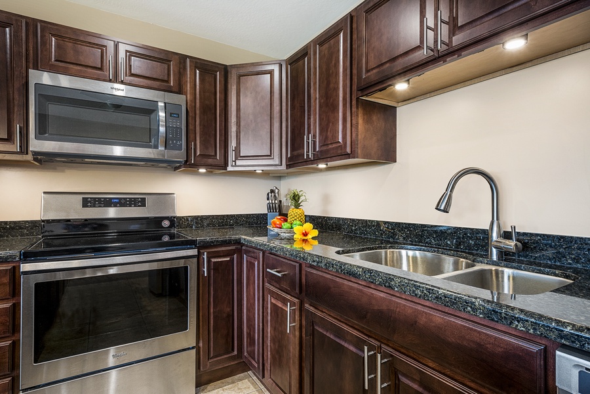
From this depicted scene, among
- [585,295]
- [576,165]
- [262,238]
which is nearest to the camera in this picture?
[585,295]

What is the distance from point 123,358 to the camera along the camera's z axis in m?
1.71

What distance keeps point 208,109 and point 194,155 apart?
1.24ft

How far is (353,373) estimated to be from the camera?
118 cm

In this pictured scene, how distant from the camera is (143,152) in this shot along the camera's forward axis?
6.73 feet

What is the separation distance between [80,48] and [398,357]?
8.03 ft

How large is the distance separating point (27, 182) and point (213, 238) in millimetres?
1314

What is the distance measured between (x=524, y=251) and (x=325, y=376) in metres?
1.03

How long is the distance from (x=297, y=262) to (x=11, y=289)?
1436 millimetres

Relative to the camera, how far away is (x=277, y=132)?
236cm

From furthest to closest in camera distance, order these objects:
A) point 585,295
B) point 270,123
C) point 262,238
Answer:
point 270,123 → point 262,238 → point 585,295

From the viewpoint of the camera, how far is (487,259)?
50.0 inches

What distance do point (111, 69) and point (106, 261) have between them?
126 centimetres

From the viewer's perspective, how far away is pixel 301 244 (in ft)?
5.61

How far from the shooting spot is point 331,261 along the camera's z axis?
1.28m

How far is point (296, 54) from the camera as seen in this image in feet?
7.27

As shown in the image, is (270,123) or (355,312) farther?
(270,123)

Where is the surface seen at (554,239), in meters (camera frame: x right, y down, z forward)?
(1.04, 0.17, 1.20)

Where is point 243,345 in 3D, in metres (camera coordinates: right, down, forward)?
(-0.36, 1.04, 2.10)

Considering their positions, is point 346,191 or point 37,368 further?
point 346,191

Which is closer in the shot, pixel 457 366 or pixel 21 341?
pixel 457 366

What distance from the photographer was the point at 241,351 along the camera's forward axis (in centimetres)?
211

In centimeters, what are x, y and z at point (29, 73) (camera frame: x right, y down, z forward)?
(-155, -72, 174)
